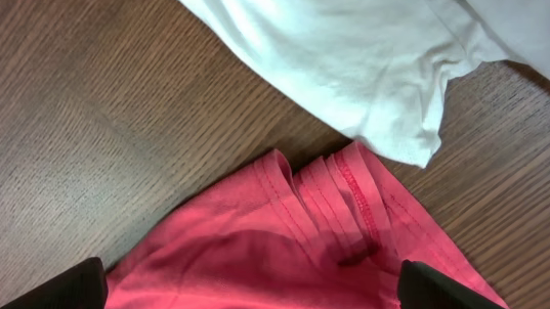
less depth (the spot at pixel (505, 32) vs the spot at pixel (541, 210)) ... the spot at pixel (505, 32)
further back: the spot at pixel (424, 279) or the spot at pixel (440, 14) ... the spot at pixel (440, 14)
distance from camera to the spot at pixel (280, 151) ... 19.2 centimeters
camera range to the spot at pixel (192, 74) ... 17.7 centimeters
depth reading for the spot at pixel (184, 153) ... 19.3 centimeters
